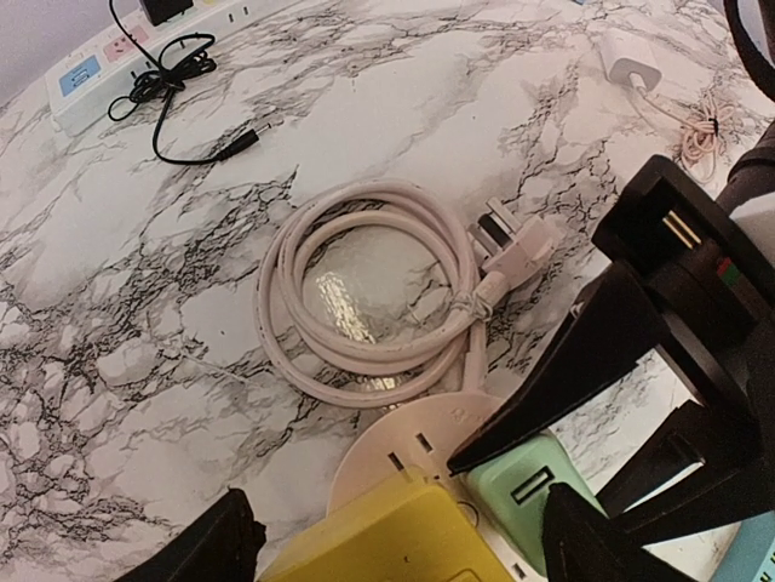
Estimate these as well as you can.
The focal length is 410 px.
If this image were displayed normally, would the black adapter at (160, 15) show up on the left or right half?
left
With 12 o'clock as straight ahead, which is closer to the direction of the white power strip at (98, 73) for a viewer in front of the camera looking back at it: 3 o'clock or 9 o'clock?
3 o'clock
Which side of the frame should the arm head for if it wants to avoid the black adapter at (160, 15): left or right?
right
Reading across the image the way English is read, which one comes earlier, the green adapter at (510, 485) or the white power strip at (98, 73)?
the white power strip
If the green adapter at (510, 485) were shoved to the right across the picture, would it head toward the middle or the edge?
the edge
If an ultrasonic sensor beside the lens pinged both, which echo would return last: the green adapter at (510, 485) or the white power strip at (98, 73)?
the white power strip
